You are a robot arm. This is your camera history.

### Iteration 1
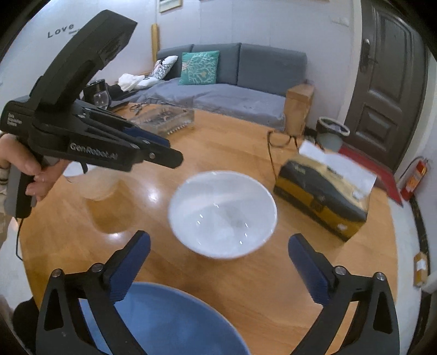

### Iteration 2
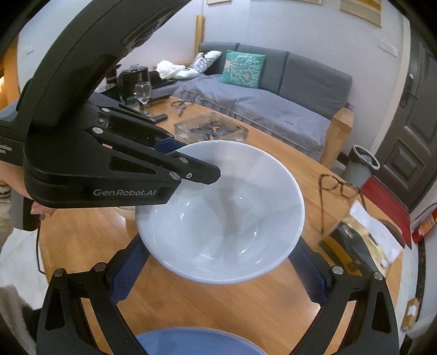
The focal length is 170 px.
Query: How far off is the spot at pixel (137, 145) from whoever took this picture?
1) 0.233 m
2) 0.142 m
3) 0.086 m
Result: 3) 0.086 m
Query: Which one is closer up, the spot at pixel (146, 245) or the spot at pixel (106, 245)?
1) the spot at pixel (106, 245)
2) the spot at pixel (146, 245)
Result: 2) the spot at pixel (146, 245)
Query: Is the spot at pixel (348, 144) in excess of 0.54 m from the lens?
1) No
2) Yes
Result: 2) Yes
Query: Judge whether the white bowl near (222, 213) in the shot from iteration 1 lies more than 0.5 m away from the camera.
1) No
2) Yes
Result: 1) No
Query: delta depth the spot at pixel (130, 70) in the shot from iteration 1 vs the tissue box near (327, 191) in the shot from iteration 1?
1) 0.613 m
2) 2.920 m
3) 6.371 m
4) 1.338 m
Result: 4) 1.338 m
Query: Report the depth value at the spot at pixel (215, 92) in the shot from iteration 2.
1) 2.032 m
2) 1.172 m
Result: 2) 1.172 m
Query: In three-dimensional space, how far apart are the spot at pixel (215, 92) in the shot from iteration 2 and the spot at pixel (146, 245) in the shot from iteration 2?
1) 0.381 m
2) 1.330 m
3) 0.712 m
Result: 2) 1.330 m
